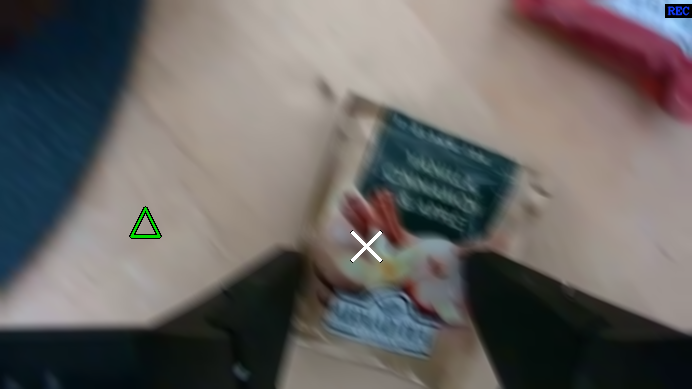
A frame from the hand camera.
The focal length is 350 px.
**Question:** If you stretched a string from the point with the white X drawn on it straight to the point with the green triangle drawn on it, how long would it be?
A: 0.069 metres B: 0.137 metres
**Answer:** A

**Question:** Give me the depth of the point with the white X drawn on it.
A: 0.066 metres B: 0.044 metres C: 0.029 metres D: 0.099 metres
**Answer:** D

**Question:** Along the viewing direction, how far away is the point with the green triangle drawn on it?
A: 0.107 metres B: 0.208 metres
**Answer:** A

